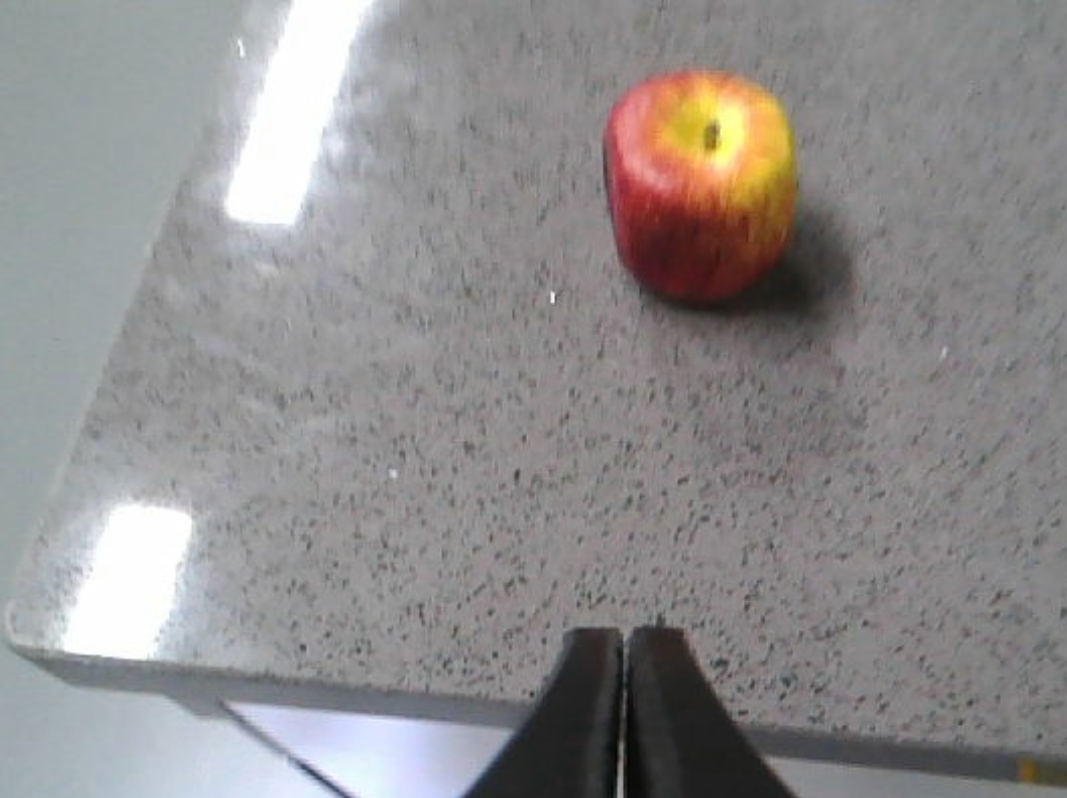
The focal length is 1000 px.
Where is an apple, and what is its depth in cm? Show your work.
Location: (698, 142)
Edges: (699, 71), (699, 301)
Size in pixels = 301 - 71 = 230 px
Real size ≈ 7.8 cm
Distance from the camera = focal length × real size / size in pixels = 1000 × 7.8 / 230 = 33.9 cm
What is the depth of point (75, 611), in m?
0.304
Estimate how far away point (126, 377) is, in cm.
34.5
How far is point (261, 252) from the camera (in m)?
0.374
